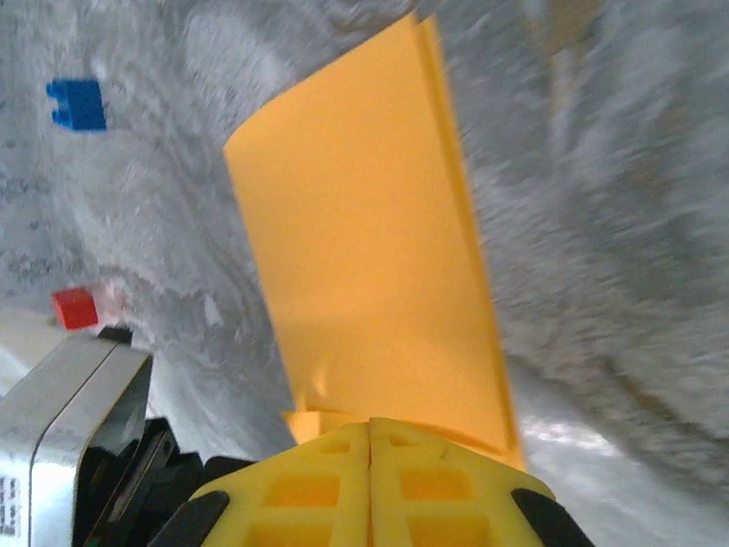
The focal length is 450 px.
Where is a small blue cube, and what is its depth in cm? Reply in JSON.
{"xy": [80, 113], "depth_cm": 27.9}
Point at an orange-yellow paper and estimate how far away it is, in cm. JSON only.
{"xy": [347, 173], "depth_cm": 12.6}
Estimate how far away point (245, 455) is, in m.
0.238
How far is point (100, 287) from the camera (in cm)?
42.6
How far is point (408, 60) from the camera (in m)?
0.102
